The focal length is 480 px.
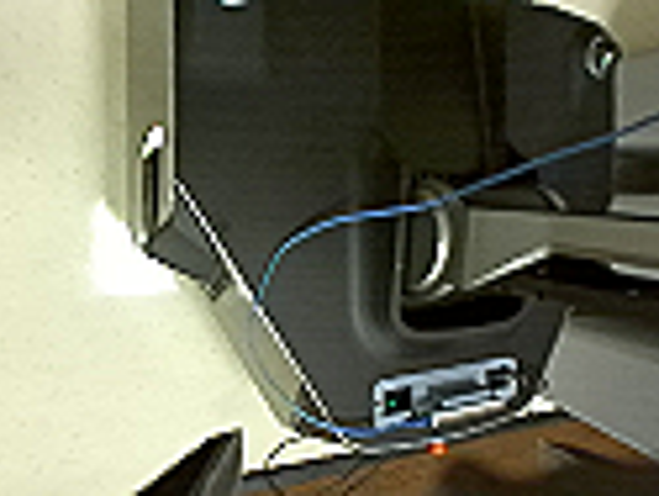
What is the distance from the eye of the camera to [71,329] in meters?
0.720

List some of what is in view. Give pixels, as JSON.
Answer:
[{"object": "blue cable", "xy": [387, 213]}]

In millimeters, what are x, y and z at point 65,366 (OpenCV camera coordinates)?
(-410, 185, 724)

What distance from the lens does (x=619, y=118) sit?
1031 millimetres

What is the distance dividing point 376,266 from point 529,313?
0.273 metres

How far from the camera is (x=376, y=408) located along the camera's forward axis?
0.530 m

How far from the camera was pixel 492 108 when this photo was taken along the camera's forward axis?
64.3 cm

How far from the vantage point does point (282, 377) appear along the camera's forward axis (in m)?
0.527

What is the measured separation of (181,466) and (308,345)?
15.73 inches

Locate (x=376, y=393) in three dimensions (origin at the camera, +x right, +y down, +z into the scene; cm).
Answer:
(5.1, 15.9, 52.7)

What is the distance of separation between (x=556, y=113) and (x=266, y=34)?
437 mm

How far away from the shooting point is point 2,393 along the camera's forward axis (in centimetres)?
69.6

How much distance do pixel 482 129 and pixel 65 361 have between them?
701 mm

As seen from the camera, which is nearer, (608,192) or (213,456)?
(213,456)

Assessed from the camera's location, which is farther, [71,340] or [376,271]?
[71,340]

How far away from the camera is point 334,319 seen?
0.507 meters

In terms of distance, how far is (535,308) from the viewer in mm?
661

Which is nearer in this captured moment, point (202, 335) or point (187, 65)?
point (187, 65)
